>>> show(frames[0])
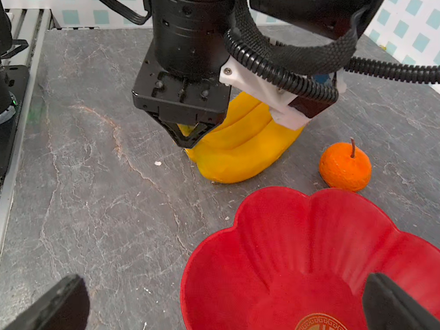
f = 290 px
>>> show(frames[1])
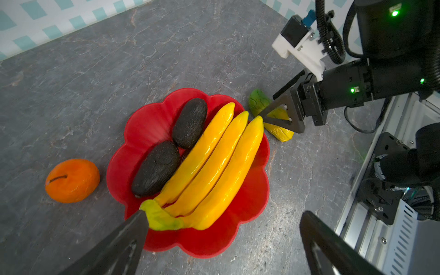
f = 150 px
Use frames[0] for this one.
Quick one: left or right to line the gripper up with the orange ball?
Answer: right
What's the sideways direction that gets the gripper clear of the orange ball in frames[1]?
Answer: right
